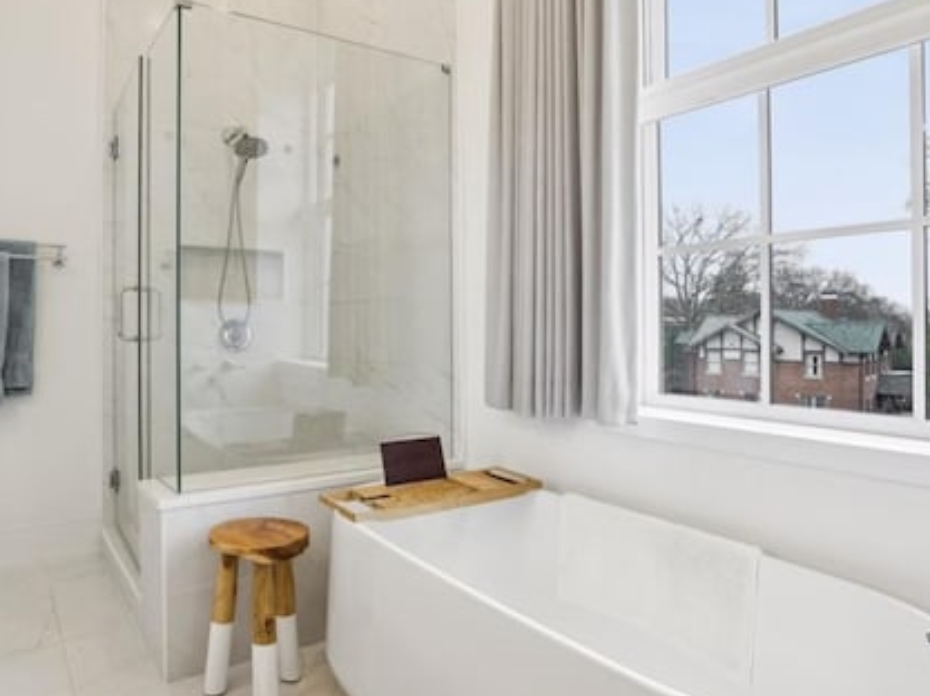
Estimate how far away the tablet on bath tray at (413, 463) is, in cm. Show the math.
Endpoints: (381, 464), (444, 455)
Real size ≈ 20.1 cm
Size in pixels = √((444 − 381)² + (464 − 455)²) = 64 px
Focal length ≈ 680 px
Depth = focal length × real size ÷ size in pixels = 680 × 20.1 ÷ 64 = 213.6 cm
